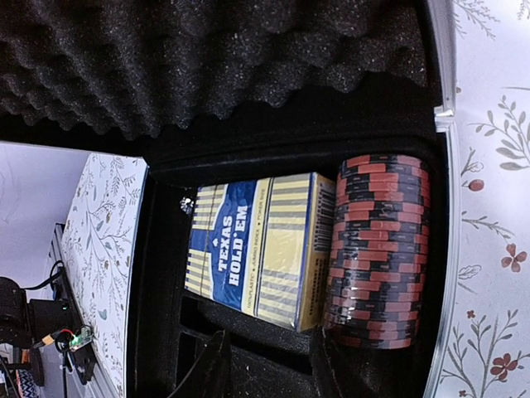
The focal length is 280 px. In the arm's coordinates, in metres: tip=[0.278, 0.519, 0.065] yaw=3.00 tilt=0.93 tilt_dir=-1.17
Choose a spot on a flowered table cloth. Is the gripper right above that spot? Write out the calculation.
Flowered table cloth: at (100, 230)
Going straight down, the gripper lands at: (294, 335)
Gap right in the picture ≈ -0.287 m
Gap up in the picture ≈ 0.083 m
Picture right, in the arm's axes = (cos(yaw), sin(yaw)) = (cos(3.00), sin(3.00)) = (-0.990, 0.141)
Picture up, in the arm's axes = (-sin(yaw), cos(yaw)) = (-0.141, -0.990)
Move = gap right × picture right + gap up × picture up = -0.287 × (-0.990, 0.141) + 0.083 × (-0.141, -0.990) = (0.272, -0.123) m
New position = tip + move = (0.278, 0.519) + (0.272, -0.123) = (0.550, 0.396) m
Length of the move = √(0.272² + (-0.123)²) = 0.299 m
Lined up (within 0.02 m)? 0.299 ≥ 0.02, so no
